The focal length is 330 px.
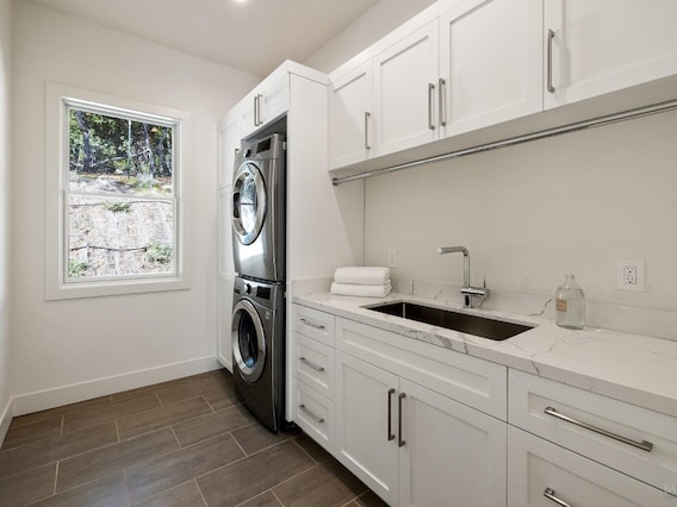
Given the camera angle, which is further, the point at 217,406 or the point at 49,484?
the point at 217,406

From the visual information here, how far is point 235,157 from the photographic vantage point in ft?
8.20

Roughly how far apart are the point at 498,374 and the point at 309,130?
167 cm

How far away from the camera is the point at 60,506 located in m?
1.47

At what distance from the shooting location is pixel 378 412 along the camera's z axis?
4.82ft

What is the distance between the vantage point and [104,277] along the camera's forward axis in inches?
103

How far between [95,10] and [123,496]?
3099mm

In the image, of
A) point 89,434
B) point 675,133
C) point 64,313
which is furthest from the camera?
point 64,313

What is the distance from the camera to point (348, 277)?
6.60 ft

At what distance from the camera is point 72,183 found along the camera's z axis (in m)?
2.49

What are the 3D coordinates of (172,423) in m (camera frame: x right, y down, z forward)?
(-1.11, 1.13, 2.17)

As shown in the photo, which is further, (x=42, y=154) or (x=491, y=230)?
(x=42, y=154)

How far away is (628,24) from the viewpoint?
106 centimetres

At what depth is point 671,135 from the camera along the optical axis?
123cm

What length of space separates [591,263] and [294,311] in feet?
4.79

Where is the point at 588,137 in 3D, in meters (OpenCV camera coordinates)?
(1.02, -0.48, 1.41)

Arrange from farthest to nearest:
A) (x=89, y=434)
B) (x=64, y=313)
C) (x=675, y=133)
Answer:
(x=64, y=313) → (x=89, y=434) → (x=675, y=133)

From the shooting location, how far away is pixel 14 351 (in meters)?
2.23

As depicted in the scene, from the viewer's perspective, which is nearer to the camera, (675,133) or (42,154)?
(675,133)

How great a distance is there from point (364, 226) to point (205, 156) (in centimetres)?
167

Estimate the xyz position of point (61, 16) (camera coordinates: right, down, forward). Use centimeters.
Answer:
(-202, -173, 234)

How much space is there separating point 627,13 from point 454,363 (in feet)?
4.00

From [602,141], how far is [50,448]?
3206 mm
